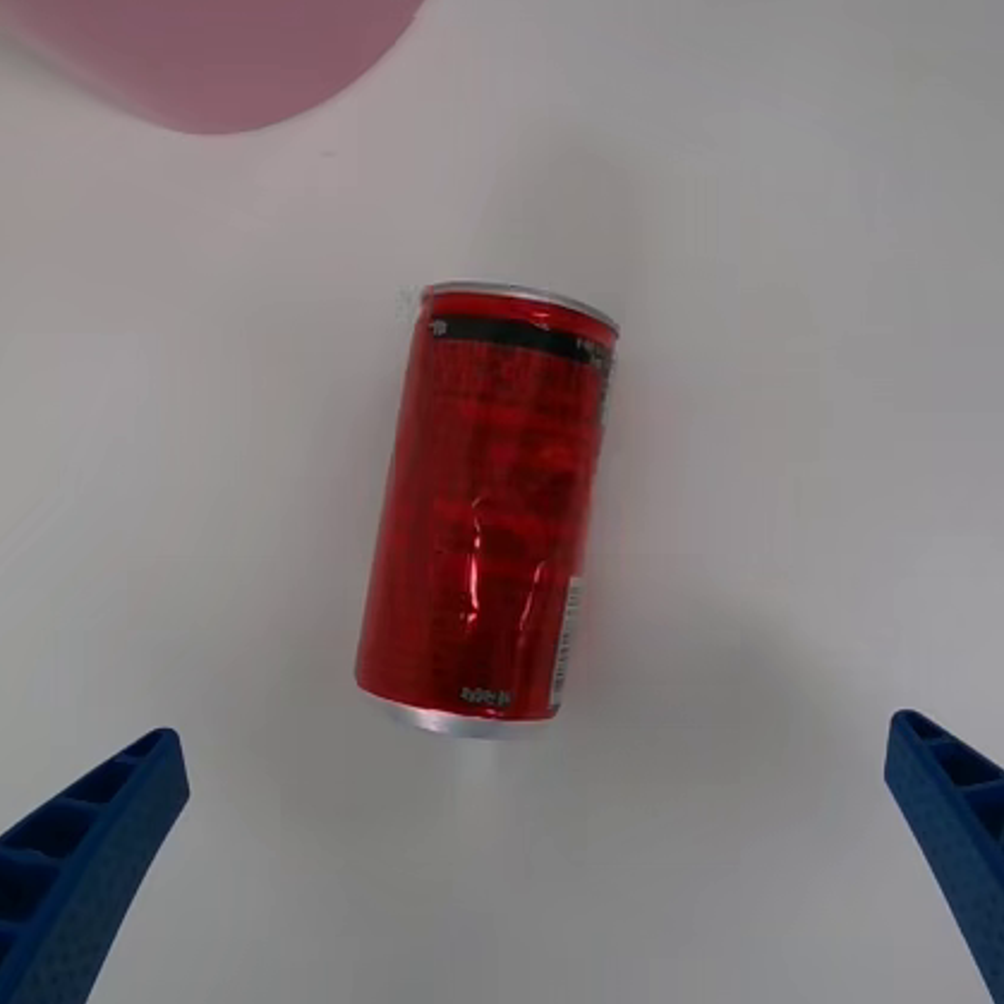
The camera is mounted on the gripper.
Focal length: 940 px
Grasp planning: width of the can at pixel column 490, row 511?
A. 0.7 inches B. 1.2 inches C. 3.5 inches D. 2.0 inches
D. 2.0 inches
